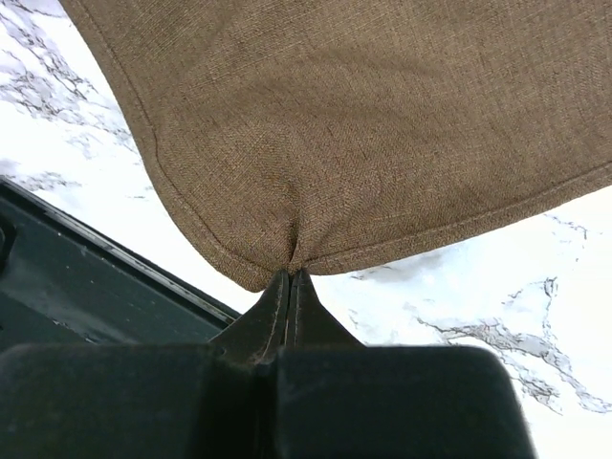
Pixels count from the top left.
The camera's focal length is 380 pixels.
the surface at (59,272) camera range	0.24 m
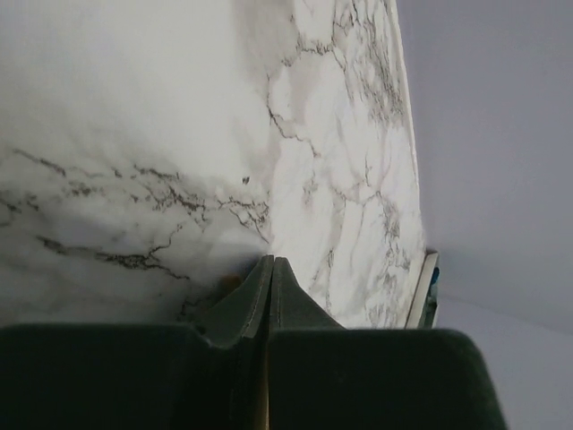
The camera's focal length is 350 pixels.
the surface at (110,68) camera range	0.08 m
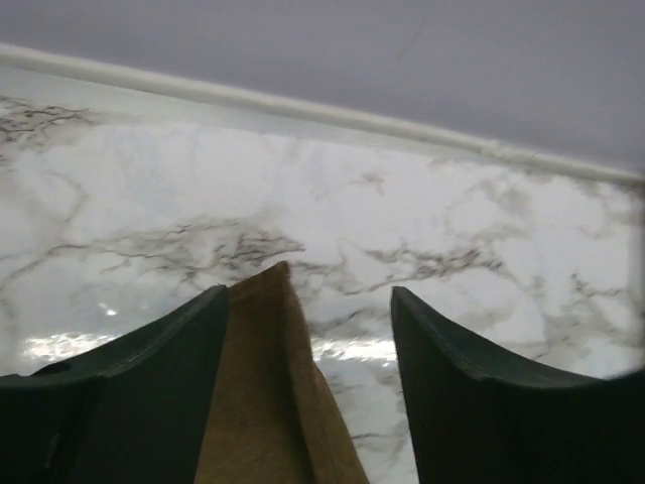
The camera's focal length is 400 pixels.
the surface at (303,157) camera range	0.25 m
